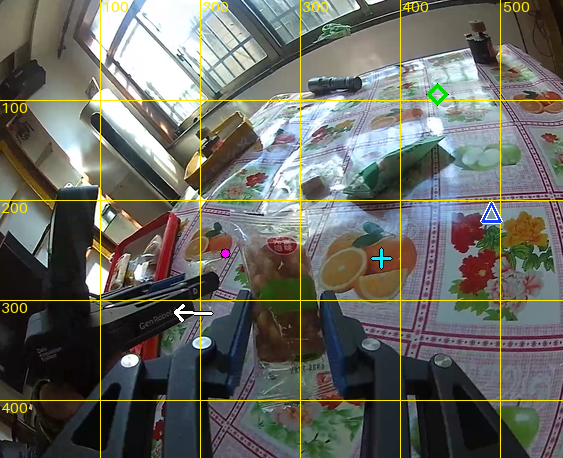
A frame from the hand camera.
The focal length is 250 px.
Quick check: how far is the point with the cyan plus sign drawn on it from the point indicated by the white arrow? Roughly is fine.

16cm

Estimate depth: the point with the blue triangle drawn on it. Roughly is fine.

15cm

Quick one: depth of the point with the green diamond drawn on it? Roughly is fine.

29cm

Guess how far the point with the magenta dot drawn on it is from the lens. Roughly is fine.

33cm

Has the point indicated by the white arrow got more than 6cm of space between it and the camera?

yes

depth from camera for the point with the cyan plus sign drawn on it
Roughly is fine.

19cm

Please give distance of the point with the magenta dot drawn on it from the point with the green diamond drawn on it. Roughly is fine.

41cm

